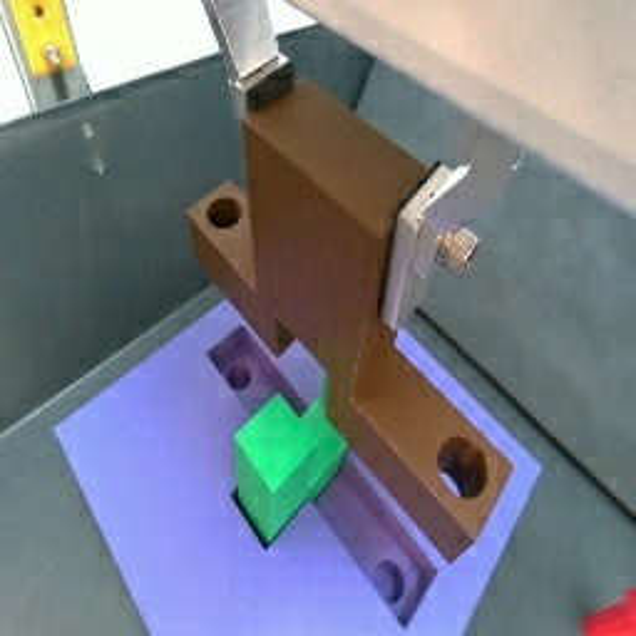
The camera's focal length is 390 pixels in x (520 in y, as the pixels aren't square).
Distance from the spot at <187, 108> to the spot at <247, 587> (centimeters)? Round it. My estimate is 27 cm.
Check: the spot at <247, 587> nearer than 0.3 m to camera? yep
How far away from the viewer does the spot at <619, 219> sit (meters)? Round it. Roughly 0.32 m.
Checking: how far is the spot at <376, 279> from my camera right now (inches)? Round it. It's roughly 5 in from the lens.
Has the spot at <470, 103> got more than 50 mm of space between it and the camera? yep
